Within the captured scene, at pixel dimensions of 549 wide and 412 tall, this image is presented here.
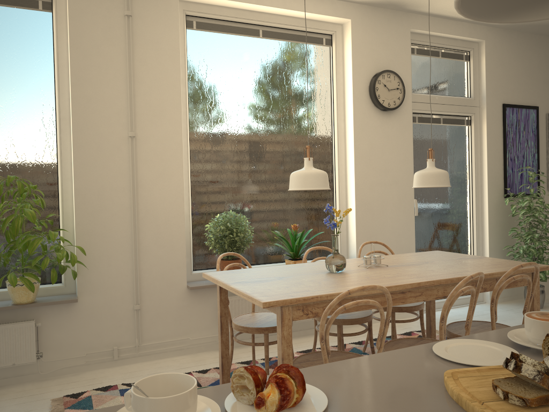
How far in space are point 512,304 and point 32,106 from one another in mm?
4796

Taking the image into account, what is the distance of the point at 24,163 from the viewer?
3324mm

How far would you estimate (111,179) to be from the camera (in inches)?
134

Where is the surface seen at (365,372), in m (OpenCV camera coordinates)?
(0.17, 0.32, 0.89)

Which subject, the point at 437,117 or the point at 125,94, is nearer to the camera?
the point at 125,94

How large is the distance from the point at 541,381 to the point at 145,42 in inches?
135

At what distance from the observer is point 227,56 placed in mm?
3945

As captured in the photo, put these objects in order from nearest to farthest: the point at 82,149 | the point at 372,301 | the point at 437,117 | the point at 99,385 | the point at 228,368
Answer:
the point at 372,301 → the point at 228,368 → the point at 99,385 → the point at 82,149 → the point at 437,117

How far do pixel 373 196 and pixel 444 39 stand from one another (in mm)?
1839

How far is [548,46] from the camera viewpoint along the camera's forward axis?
5351 millimetres

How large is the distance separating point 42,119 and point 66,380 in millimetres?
1807

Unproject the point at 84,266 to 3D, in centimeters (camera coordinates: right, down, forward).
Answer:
(-133, 45, 333)

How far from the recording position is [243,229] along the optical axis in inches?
142

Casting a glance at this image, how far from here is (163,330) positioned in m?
3.56

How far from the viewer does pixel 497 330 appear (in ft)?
3.74

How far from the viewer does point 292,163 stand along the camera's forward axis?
4.20 metres

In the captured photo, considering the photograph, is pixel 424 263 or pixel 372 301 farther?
pixel 424 263

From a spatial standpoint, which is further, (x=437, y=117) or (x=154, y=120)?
(x=437, y=117)

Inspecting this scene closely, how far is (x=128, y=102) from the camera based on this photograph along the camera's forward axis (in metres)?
3.43

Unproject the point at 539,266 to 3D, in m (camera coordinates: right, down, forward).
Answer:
(1.37, 0.33, 2.46)

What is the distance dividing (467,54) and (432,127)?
927mm

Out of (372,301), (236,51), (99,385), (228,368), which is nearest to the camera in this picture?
(372,301)

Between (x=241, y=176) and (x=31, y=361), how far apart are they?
2.02m
